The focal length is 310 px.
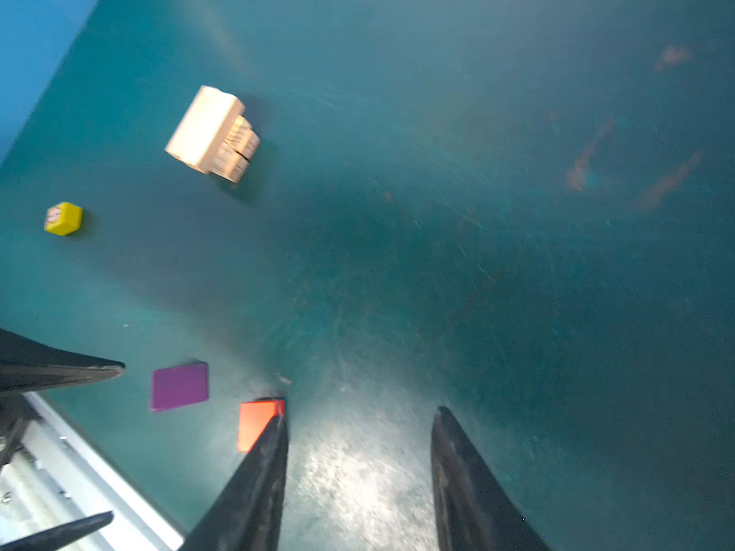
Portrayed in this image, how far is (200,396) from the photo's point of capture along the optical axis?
258mm

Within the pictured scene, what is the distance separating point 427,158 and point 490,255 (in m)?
0.091

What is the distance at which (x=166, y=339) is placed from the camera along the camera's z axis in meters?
0.288

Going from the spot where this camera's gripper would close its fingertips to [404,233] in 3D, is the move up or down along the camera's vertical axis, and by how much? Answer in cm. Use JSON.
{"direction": "up", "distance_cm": 7.6}

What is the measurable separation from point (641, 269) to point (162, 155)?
0.464 m

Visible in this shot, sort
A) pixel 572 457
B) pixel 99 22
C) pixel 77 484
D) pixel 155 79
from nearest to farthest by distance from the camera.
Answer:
pixel 572 457, pixel 77 484, pixel 155 79, pixel 99 22

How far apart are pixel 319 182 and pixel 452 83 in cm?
14.3

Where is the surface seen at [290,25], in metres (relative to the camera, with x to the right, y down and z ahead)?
(-0.093, -0.280, 0.344)

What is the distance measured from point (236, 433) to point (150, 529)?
9.9cm

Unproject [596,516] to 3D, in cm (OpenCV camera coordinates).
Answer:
(12.1, 12.0, 18.3)

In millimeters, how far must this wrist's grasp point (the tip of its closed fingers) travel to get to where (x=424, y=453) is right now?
136

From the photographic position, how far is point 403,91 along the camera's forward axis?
279 mm

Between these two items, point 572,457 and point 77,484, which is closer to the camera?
point 572,457

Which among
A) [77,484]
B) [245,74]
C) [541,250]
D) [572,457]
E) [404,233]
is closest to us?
[572,457]

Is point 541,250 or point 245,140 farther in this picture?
point 245,140

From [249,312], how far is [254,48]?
0.999 ft

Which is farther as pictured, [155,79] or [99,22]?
[99,22]

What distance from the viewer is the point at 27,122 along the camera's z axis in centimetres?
47.1

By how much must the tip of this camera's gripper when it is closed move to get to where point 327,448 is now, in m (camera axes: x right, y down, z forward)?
(-0.021, 0.071, 0.129)

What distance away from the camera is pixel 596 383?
7.69 inches

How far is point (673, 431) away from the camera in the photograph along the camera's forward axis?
0.182 m

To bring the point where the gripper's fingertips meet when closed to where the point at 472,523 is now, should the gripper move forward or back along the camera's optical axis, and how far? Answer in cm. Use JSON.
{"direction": "back", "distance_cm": 2.7}

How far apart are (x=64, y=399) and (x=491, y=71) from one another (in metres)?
0.505

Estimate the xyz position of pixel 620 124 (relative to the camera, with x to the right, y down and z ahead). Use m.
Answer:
(0.177, -0.100, 0.223)

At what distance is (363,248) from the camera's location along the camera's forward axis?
254mm

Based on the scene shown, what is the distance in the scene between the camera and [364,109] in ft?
0.938

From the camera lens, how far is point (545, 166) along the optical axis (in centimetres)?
23.1
